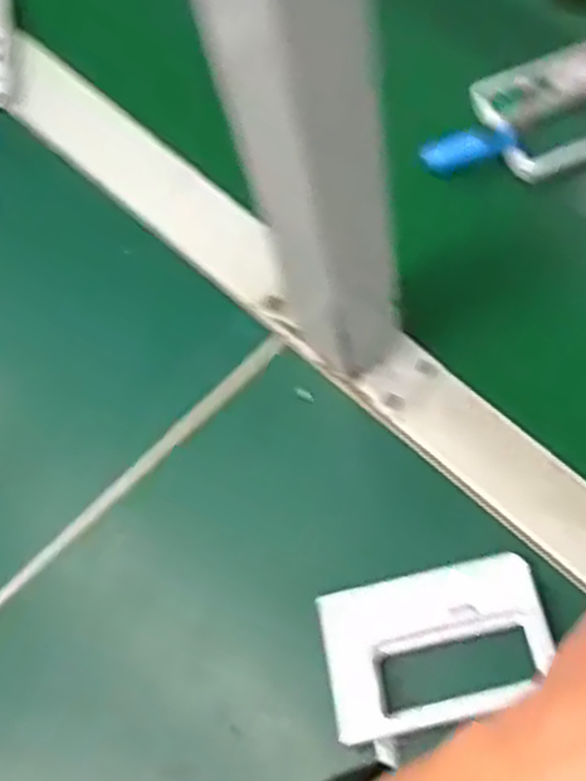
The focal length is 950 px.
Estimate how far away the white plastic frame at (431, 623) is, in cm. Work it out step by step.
Endpoints: (330, 686), (552, 633)
Real span ≈ 9.8 cm
Apparent span = √((552 − 330)² + (686 − 633)²) = 228 px
Distance from the camera = focal length × real span ÷ apparent span = 950 × 9.8 ÷ 228 = 40.8 cm
